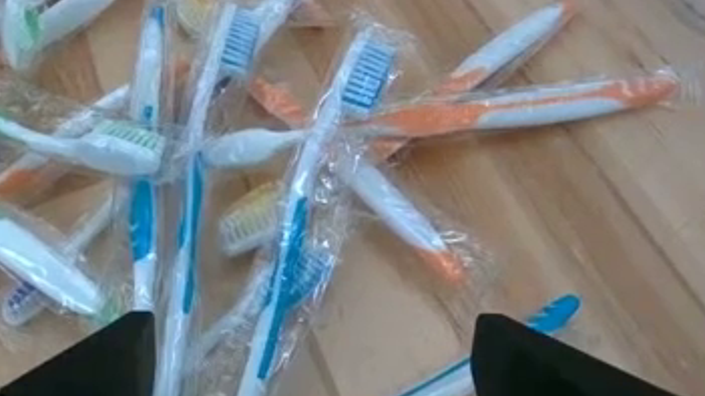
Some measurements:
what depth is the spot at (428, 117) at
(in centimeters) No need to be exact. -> 25 cm
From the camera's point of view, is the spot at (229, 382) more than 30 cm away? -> no
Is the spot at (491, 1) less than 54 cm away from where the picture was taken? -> yes
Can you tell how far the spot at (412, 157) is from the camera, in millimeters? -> 256 mm
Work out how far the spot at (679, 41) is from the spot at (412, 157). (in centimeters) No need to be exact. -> 12 cm
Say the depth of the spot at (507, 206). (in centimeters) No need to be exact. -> 25 cm
